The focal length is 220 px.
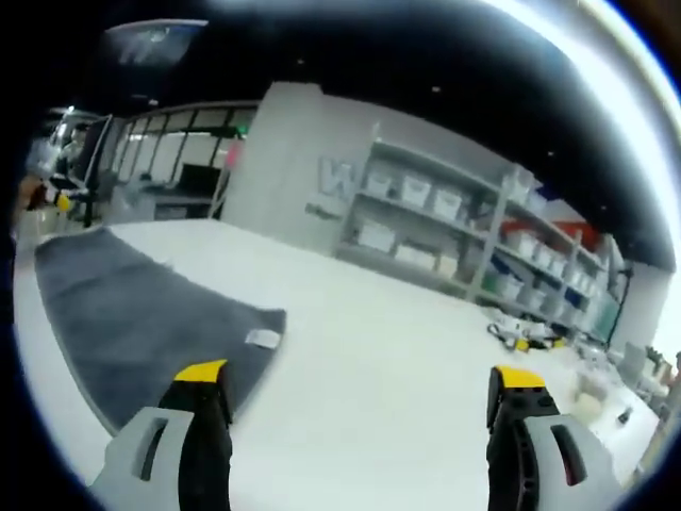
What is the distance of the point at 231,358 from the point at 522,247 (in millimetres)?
2852

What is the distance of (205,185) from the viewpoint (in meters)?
2.902

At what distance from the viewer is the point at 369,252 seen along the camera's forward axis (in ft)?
7.422

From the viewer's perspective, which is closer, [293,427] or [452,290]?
[293,427]

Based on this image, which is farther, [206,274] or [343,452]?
[206,274]

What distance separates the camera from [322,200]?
2.687 metres

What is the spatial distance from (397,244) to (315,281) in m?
1.869

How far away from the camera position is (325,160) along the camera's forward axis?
258.9cm

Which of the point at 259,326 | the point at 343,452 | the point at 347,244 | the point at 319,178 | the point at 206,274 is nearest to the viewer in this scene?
the point at 343,452

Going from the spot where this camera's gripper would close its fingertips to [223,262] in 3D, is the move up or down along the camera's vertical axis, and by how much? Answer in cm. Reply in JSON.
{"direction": "up", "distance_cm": 6.2}

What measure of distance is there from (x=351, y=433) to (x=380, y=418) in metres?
0.049

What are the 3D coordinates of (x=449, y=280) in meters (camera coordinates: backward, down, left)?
(-2.256, 0.168, -1.008)

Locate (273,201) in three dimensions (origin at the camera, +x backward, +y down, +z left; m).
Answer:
(-2.670, -0.802, 1.027)

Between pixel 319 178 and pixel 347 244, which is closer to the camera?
pixel 347 244

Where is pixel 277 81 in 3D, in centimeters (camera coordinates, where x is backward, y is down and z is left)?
(-229.3, -262.8, 111.2)

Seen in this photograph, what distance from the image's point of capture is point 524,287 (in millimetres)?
2349

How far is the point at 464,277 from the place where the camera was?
2.770 meters

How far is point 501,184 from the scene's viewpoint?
204.6 centimetres

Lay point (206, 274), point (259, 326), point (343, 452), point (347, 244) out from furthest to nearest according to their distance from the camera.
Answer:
point (347, 244) > point (206, 274) > point (259, 326) > point (343, 452)

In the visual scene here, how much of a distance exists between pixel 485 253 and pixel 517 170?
109.8 cm

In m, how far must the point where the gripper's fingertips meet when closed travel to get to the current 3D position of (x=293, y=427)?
0.150

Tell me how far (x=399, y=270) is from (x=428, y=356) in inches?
90.90

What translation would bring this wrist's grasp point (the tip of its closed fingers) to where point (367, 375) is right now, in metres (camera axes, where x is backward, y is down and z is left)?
(-0.193, 0.116, -0.009)

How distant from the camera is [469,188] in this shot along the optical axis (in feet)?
7.800

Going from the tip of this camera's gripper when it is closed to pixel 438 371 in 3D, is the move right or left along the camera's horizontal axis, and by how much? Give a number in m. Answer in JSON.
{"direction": "right", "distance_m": 0.152}

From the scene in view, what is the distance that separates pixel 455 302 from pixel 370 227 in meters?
1.494

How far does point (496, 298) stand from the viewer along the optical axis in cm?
222.6
